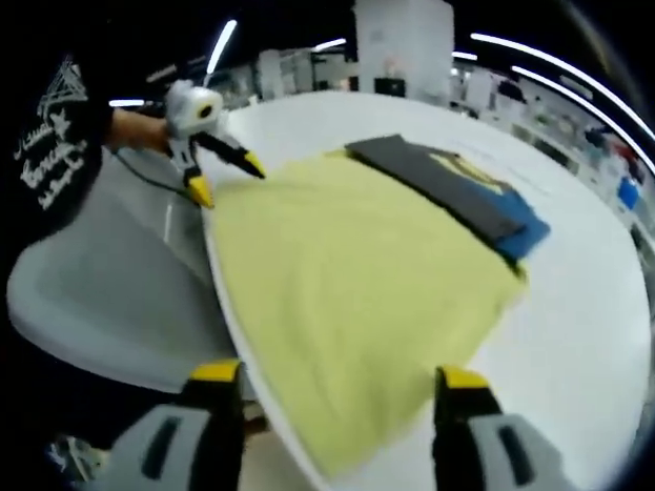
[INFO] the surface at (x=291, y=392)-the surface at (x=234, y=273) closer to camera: surface at (x=291, y=392)
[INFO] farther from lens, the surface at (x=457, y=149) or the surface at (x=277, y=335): surface at (x=457, y=149)
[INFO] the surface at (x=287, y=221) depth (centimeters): 25
